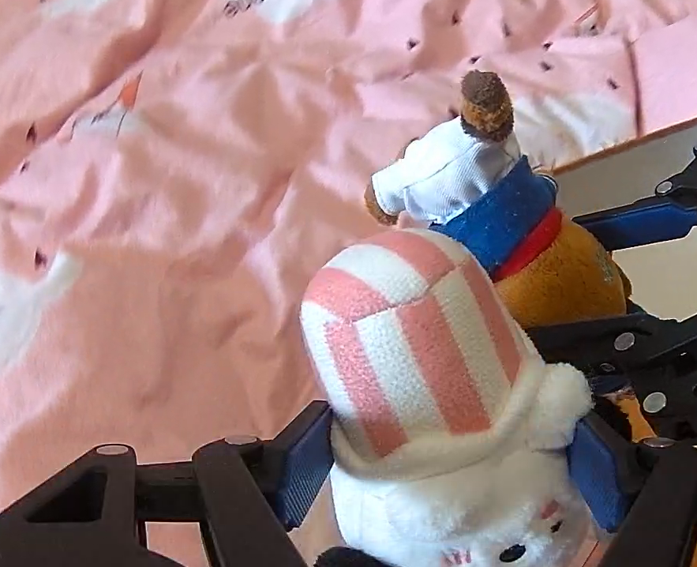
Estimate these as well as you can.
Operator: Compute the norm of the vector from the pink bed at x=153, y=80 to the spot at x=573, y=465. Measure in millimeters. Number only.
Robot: 513
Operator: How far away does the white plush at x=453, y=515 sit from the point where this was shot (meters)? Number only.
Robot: 0.118
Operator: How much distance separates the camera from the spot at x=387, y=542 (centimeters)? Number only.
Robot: 12.4
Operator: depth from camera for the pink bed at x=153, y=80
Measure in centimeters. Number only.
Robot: 51.3
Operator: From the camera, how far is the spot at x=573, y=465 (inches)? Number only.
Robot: 4.6
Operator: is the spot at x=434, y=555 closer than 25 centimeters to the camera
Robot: Yes
